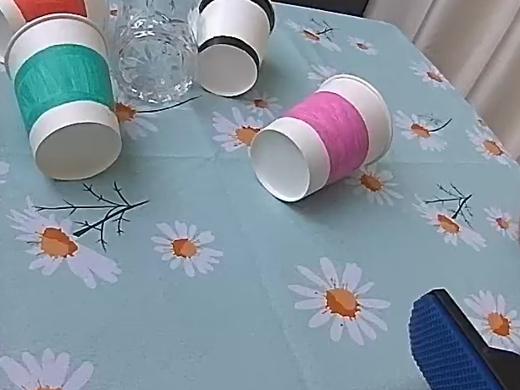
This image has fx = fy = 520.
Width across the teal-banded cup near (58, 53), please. 60 mm wide.
